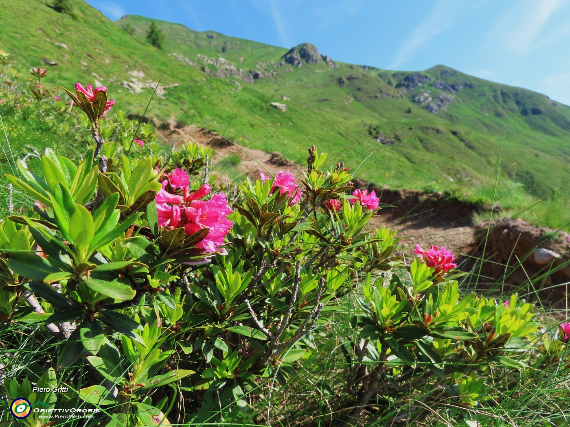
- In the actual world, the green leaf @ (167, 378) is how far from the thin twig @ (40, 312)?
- About 0.110 metres
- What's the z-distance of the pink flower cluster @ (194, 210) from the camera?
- About 0.240 metres
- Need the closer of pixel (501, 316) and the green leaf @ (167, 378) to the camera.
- The green leaf @ (167, 378)
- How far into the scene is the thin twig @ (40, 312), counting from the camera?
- About 0.250 metres
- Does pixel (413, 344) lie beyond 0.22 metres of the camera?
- Yes
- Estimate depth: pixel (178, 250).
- About 0.235 metres
